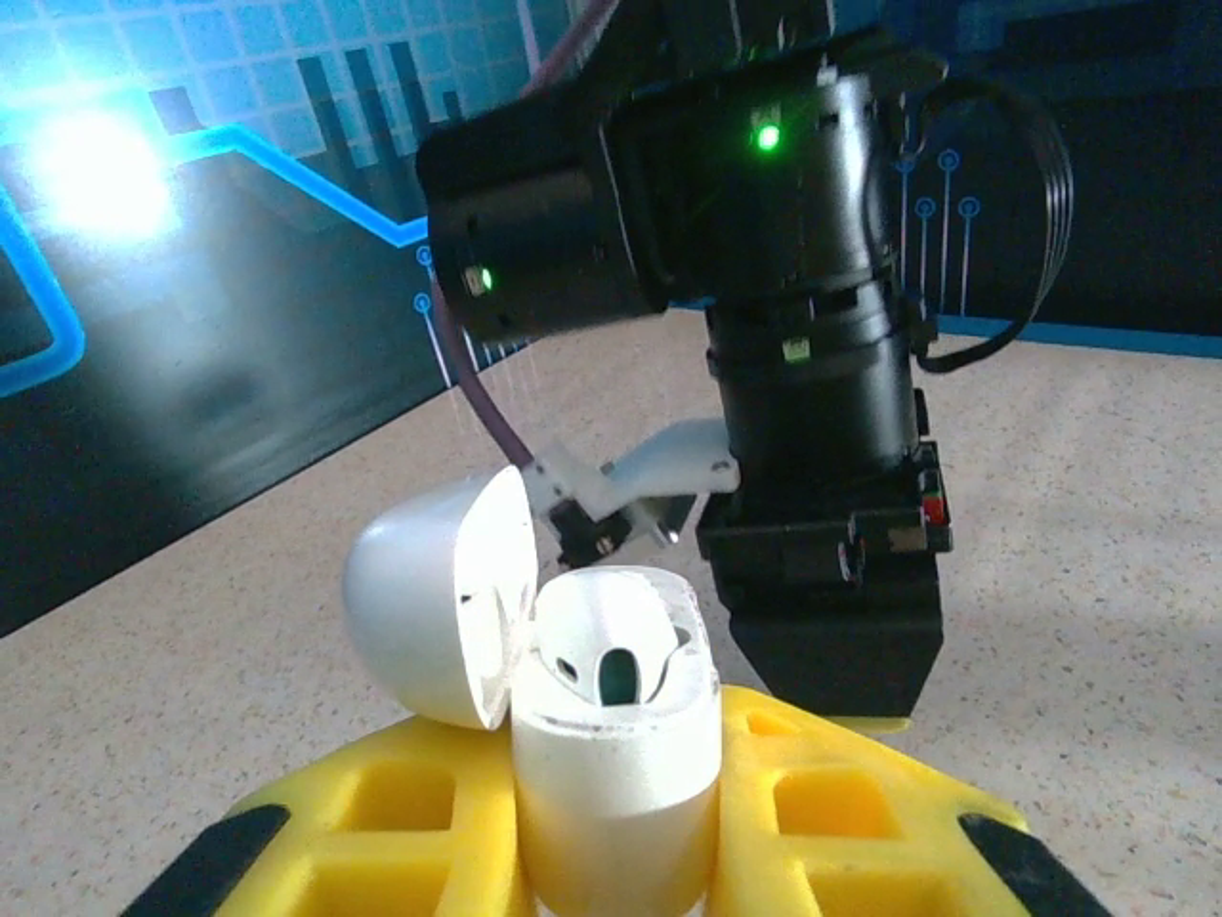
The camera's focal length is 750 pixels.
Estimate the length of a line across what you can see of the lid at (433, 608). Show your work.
Physical size ≈ 2.4 cm
Edge pixels: (408, 709), (466, 479)
Apparent size = √((466 − 408)² + (709 − 479)²) = 237 px
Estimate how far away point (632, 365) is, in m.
0.69
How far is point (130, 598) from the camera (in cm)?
49.7
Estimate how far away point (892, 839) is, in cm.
6.0
